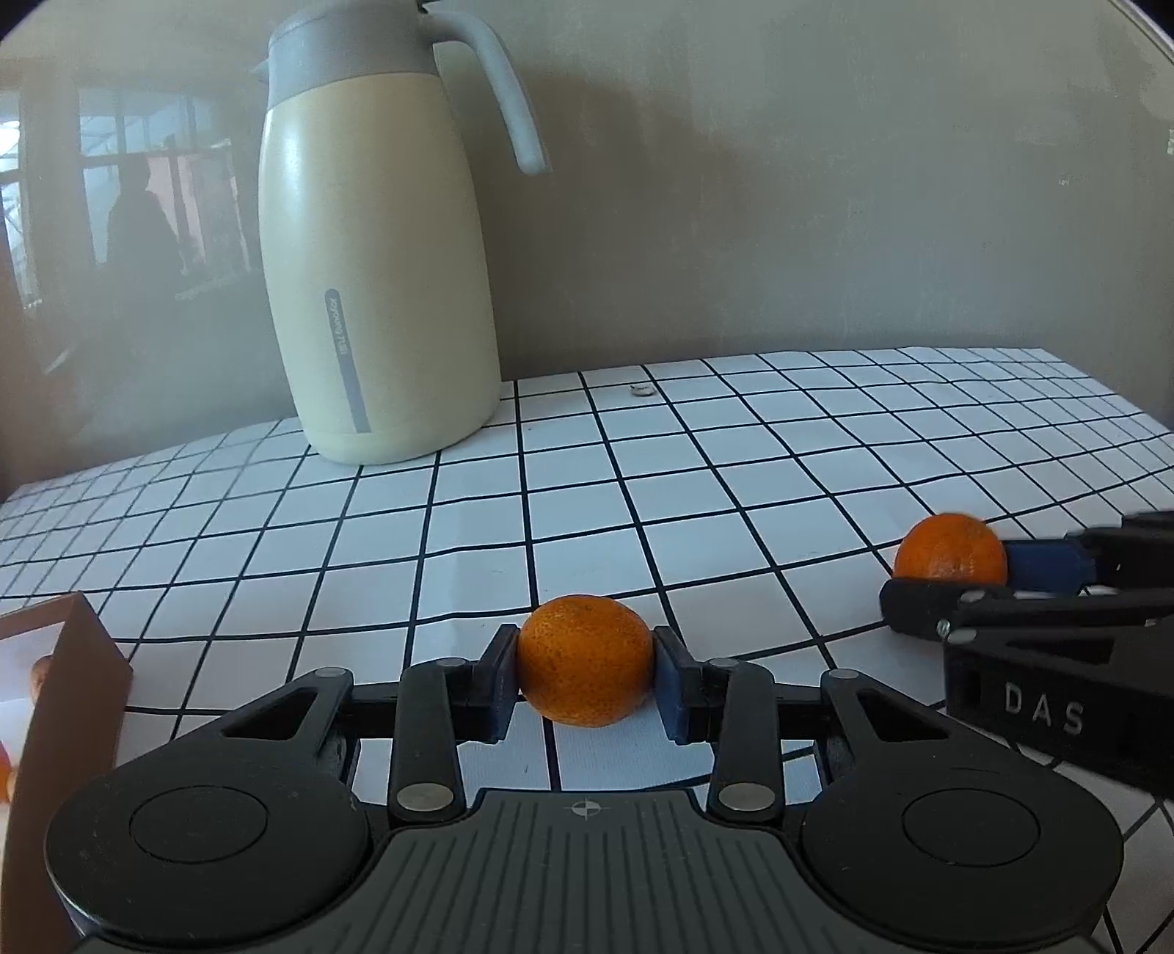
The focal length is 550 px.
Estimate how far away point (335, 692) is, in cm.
8.5
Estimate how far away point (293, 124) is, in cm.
19.9
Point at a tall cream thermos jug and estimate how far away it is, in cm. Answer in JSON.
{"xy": [373, 253], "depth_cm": 23.7}
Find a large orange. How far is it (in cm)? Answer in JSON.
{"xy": [585, 650], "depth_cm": 12.9}
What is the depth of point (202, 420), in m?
0.390
